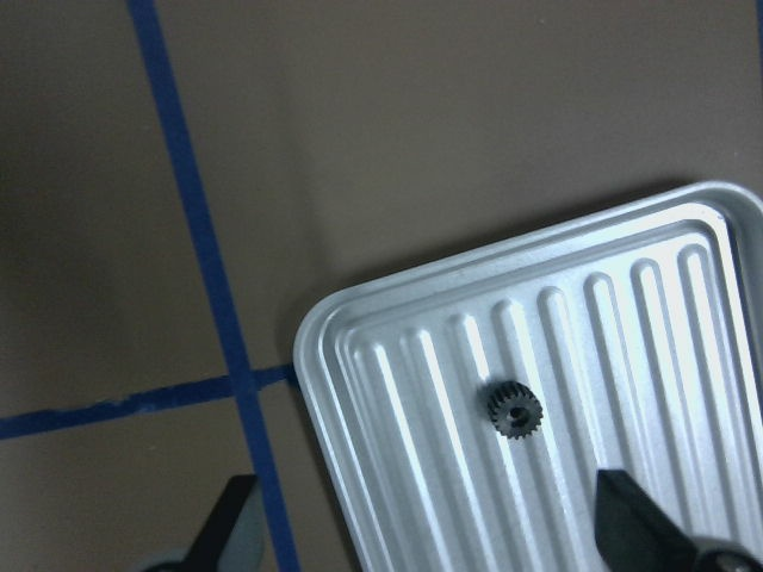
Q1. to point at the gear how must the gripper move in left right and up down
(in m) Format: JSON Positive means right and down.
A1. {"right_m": 0.042, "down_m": 0.000}

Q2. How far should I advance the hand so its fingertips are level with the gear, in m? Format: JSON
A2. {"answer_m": 0.070}

